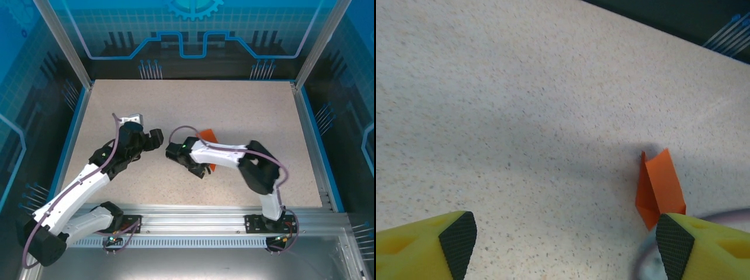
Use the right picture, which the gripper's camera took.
Which way is the paper plane seen at x=660, y=184 from the fingertips, left or right, and how far? Answer in inches. Return JSON. Use signs: + is right.
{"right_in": 5.7}
If we only count the gripper's forward direction, how far is the paper plane seen at x=660, y=184 from the fingertips? Answer in inches. Return JSON.
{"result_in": 8.5}
